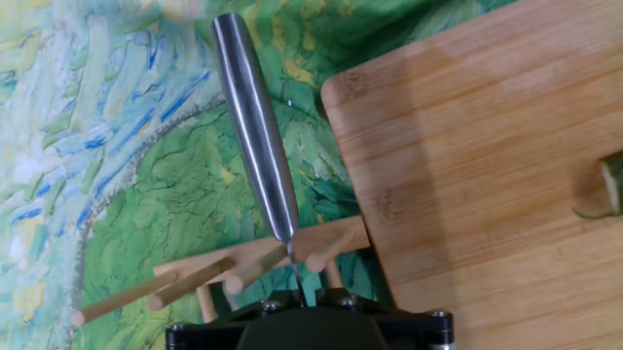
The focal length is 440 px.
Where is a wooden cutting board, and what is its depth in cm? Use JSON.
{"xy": [477, 117], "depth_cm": 26.3}
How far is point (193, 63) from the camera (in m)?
0.31
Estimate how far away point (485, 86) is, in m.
0.26
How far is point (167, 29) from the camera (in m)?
0.30
